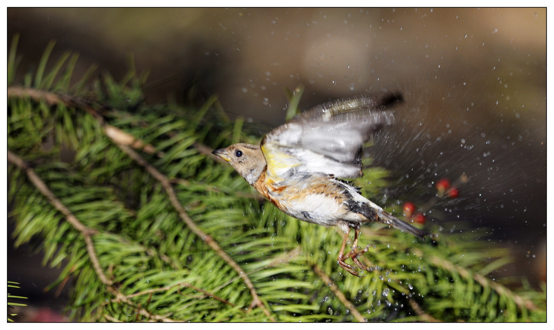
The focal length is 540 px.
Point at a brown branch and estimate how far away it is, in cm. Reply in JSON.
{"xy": [195, 227], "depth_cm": 37.5}
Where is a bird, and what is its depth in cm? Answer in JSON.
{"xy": [322, 167], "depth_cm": 31.5}
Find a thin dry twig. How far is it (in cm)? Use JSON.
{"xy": [165, 182], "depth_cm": 40.0}
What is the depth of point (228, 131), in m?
0.43
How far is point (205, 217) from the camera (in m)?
0.38
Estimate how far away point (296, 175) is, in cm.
31.8
